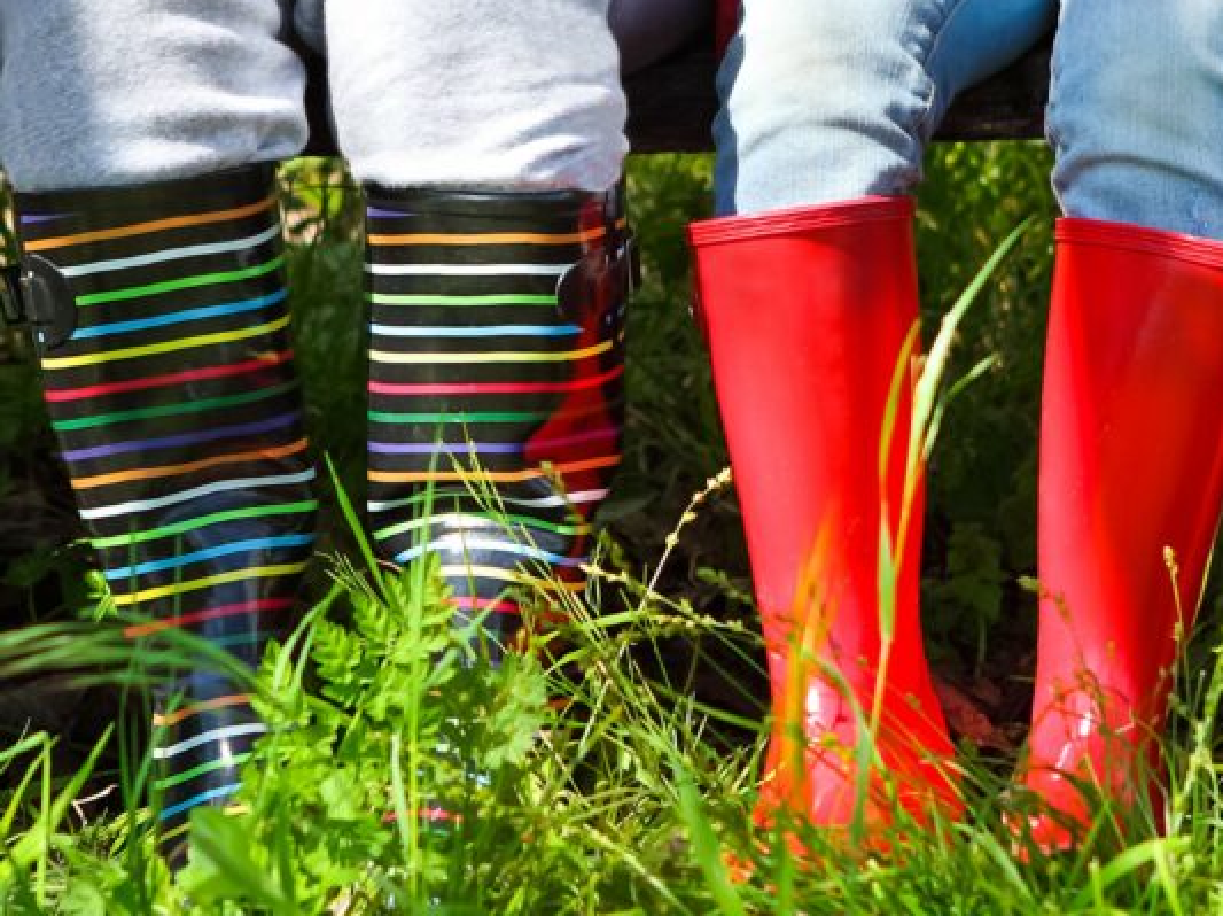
Operator: Give me the depth of the tall red rubber boot at x=827, y=497.
(a) 261 cm (b) 164 cm
Robot: b
Operator: I want to know how far the striped rain boot at x=492, y=389 is from the camera.
(a) 82 cm (b) 163 cm (c) 640 cm (d) 323 cm
Robot: b
Operator: Depth to the small red rain boot at x=1130, y=490, please.
(a) 1237 cm (b) 629 cm (c) 163 cm (d) 320 cm
Robot: c
Operator: Distance of the point at x=831, y=370 from the lens?
(a) 1591 cm (b) 349 cm (c) 746 cm (d) 164 cm
Robot: d
Operator: Say the depth of the point at x=1104, y=483.
(a) 110 cm (b) 163 cm
Robot: b
Operator: What depth does the camera see the point at x=1130, y=74 at?
(a) 162 cm (b) 93 cm
Robot: a
